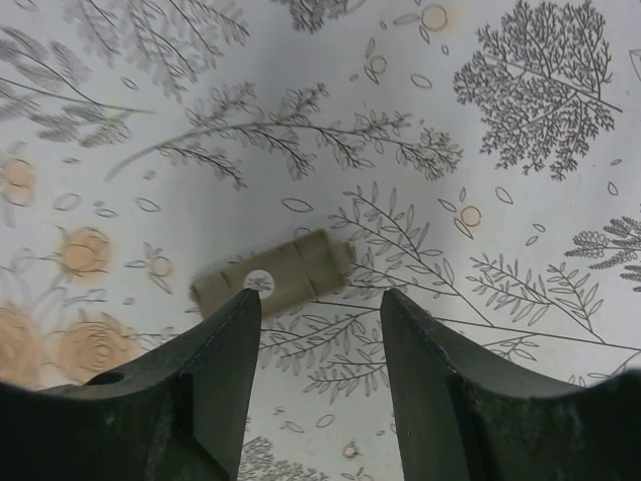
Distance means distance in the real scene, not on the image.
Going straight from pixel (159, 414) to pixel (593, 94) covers 17.3 cm.
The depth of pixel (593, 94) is 15.7 cm.
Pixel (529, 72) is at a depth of 15.7 cm.
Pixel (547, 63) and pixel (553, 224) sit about 5.8 cm from each other.
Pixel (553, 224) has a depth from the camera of 16.1 cm.
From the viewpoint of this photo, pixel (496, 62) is 15.7 cm away.
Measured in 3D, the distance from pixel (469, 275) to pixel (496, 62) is 7.8 cm.
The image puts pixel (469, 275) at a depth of 16.3 cm.
